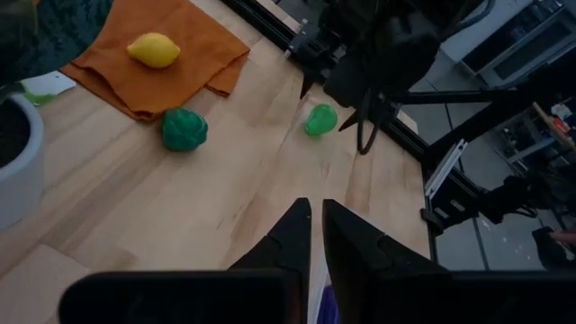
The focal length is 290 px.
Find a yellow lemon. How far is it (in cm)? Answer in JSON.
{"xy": [153, 49], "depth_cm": 36.3}
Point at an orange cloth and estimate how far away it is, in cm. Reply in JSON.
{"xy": [145, 90], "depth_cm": 35.4}
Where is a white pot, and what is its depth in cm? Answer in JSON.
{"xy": [22, 172], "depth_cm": 18.7}
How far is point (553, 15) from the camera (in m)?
4.343
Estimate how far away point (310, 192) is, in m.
0.431
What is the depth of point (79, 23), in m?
0.146
